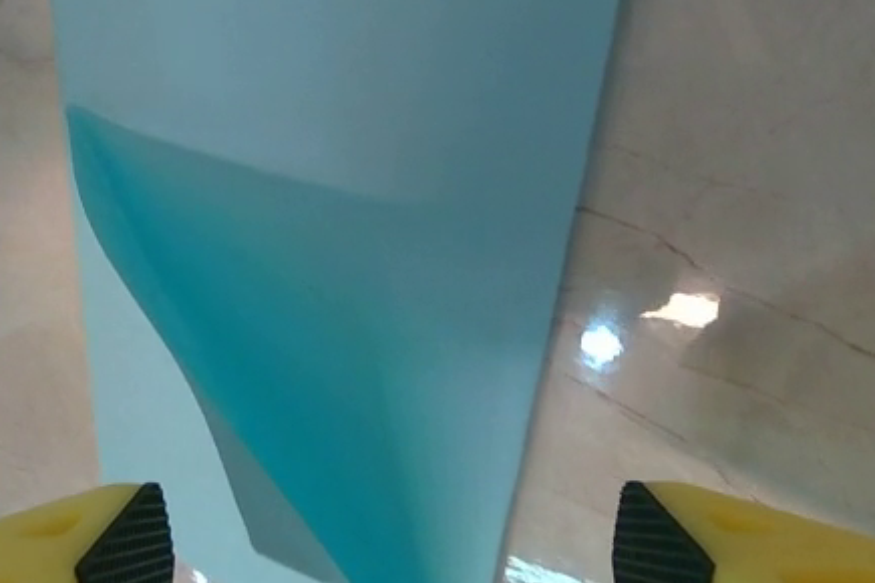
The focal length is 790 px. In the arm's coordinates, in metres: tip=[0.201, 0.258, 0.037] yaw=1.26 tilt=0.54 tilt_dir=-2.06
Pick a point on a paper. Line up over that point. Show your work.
Paper: at (351, 3)
Spot straight below the gripper: (489, 401)
Gap right in the picture: about -0.021 m
Gap up in the picture: about 0.056 m
Picture right, in the arm's axes = (cos(yaw), sin(yaw)) = (cos(1.26), sin(1.26)) = (0.306, 0.952)
Picture up, in the arm's axes = (-sin(yaw), cos(yaw)) = (-0.952, 0.306)
Move = gap right * picture right + gap up * picture up = -0.021 * (0.306, 0.952) + 0.056 * (-0.952, 0.306) = (-0.060, -0.003) m
Target = tip + move = (0.201, 0.258) + (-0.060, -0.003) = (0.141, 0.255) m
Length of the move = sqrt((-0.060)^2 + (-0.003)^2) = 0.060 m
Lined up to begin with (within 0.02 m)? 0.060 >= 0.02, so no
